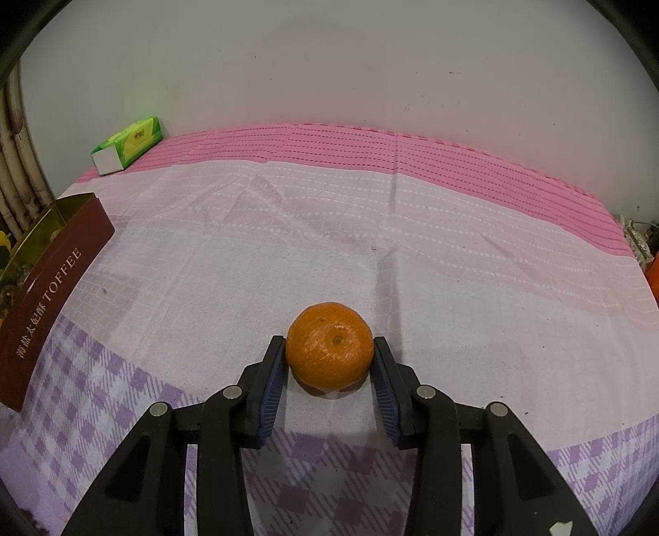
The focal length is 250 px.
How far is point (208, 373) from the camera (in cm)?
11.3
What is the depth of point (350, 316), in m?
0.11
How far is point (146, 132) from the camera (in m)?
0.34
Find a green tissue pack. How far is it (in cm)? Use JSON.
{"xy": [129, 144], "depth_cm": 30.1}
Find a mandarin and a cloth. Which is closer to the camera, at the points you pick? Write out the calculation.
Mandarin: pixel (328, 341), depth ≈ 9.7 cm
Cloth: pixel (495, 278), depth ≈ 15.3 cm
Comparison: 9.7 < 15.3
Closer: mandarin
